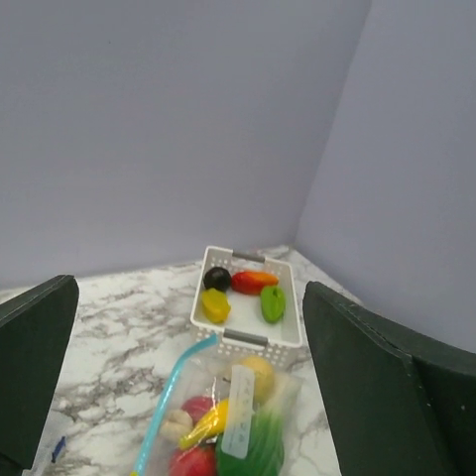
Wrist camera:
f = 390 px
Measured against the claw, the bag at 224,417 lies right.
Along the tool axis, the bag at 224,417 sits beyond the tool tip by seven centimetres.
